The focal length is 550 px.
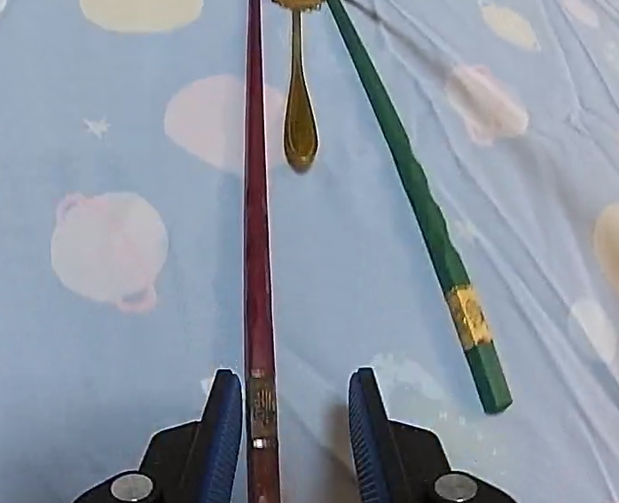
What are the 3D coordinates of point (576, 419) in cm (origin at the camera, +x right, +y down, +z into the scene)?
(8.5, 5.3, 15.3)

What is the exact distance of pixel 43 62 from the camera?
17.8cm

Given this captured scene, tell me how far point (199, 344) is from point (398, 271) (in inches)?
2.56

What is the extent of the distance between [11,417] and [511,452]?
0.447 ft

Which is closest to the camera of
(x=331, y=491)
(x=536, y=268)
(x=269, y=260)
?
(x=331, y=491)

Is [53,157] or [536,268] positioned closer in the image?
[53,157]

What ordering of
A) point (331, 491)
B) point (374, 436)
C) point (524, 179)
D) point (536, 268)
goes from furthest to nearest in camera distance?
point (524, 179) → point (536, 268) → point (331, 491) → point (374, 436)

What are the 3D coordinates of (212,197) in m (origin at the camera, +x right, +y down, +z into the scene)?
(-0.030, -0.016, 0.164)

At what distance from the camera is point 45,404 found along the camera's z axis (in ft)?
0.399

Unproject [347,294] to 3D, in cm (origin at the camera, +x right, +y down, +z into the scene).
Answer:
(1.1, 1.3, 15.8)

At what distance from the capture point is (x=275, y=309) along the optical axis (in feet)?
0.493

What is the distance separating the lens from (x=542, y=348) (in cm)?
16.4

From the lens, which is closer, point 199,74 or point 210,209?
point 210,209

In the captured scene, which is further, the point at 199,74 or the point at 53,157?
the point at 199,74

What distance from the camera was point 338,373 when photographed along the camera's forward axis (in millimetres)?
144

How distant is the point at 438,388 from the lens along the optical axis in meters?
0.149

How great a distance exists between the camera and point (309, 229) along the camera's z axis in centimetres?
16.7

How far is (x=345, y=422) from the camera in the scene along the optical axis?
0.138 m

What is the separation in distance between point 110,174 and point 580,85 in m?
0.235

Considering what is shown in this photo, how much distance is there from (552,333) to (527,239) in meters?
0.037

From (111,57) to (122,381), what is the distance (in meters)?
0.123

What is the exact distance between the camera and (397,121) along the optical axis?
7.80 inches

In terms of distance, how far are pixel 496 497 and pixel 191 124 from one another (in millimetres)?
147
